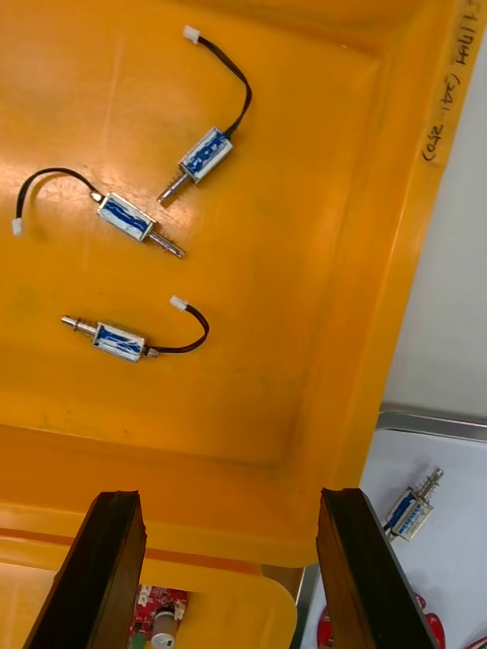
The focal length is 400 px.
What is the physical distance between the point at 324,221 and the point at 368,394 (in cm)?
11.0

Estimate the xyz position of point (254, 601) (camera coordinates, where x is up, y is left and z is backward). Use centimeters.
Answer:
(-15.5, -1.1, -21.3)

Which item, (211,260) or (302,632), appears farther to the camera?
(302,632)

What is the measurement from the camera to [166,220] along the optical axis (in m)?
0.24

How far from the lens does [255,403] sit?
0.864ft

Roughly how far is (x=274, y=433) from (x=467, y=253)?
174 millimetres

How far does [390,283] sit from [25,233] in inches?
8.10

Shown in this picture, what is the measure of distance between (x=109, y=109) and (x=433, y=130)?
0.568ft

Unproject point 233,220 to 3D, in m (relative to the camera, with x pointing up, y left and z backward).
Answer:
(0.057, 0.000, -0.243)

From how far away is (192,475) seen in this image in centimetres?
24.8

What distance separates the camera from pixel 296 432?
263mm

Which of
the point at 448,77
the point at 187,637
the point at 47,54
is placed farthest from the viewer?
the point at 187,637

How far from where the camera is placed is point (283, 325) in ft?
0.84

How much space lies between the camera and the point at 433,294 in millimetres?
262

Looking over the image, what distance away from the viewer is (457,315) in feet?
0.87

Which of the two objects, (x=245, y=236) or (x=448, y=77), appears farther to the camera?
(x=245, y=236)

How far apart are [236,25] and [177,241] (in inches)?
4.99

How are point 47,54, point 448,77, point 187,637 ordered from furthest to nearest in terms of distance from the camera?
point 187,637, point 47,54, point 448,77

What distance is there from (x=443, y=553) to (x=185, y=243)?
292mm

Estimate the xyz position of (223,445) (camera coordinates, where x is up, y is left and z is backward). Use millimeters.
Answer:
(-88, 7, -266)

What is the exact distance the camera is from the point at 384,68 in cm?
22.9

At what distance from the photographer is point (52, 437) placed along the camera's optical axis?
25.3cm

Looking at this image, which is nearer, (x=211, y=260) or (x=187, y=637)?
(x=211, y=260)
